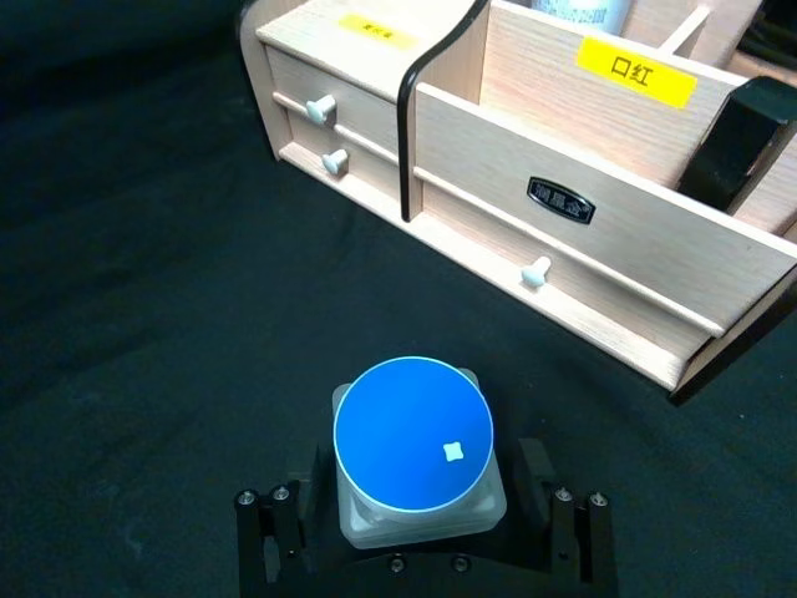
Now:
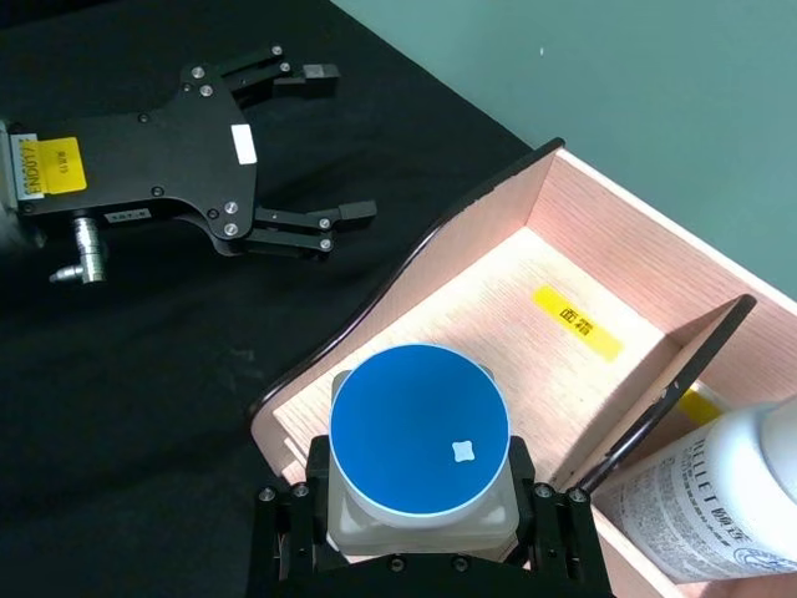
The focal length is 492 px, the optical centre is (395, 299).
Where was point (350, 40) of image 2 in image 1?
out of view
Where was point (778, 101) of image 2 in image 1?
out of view
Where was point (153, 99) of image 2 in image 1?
out of view
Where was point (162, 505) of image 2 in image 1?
[183, 189]
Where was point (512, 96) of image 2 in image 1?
out of view
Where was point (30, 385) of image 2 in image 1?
[60, 142]
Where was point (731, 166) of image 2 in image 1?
out of view
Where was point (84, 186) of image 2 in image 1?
out of view
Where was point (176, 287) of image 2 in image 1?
[169, 72]
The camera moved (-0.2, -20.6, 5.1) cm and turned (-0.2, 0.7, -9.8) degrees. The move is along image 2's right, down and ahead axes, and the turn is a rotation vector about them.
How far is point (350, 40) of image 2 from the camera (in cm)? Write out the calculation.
Same point in image 1: out of view, so can't triangulate
Depth by eye ≈ 53.9 cm
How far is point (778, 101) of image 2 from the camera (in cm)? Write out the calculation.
Same point in image 1: out of view, so can't triangulate
Depth by eye ≈ 29.6 cm
